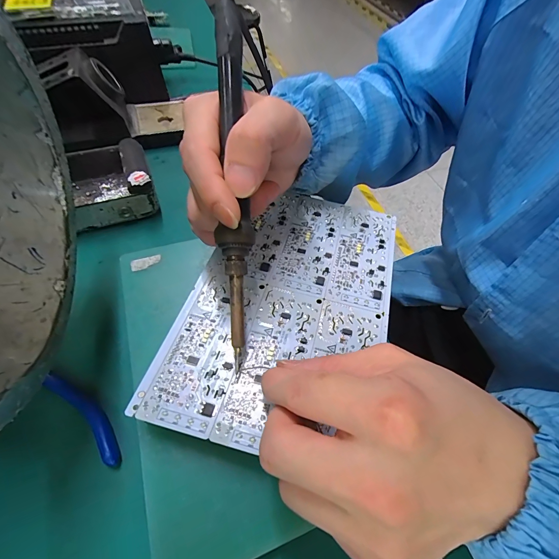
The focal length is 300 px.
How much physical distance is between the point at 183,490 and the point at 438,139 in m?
0.390

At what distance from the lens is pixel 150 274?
0.243 m

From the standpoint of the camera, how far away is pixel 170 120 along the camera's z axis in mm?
367

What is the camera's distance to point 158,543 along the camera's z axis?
5.62 inches

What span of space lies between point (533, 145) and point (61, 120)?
0.495 m

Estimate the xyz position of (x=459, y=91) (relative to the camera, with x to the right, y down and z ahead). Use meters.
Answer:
(0.157, -0.163, 0.262)

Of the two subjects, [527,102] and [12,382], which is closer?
[12,382]

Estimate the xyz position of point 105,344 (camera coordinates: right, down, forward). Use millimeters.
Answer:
(-122, 47, 214)

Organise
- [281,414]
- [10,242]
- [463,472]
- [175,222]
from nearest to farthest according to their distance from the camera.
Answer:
[463,472] < [281,414] < [10,242] < [175,222]

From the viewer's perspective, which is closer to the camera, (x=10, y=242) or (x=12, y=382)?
(x=12, y=382)

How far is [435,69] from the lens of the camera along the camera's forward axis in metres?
0.256

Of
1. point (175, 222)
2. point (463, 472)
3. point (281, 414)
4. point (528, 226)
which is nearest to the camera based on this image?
point (463, 472)

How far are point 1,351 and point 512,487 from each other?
9.53 inches

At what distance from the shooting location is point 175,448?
0.560 feet

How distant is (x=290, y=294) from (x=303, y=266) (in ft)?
0.092

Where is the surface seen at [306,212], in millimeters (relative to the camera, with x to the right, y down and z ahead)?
(25, -58, 264)

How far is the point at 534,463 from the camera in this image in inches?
4.28

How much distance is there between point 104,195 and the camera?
0.299 m

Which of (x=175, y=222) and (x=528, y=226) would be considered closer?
(x=528, y=226)

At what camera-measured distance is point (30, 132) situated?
178 millimetres

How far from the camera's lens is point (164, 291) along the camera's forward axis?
0.767 ft

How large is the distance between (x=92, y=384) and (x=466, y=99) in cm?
37.3

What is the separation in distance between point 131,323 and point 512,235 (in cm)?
29.7
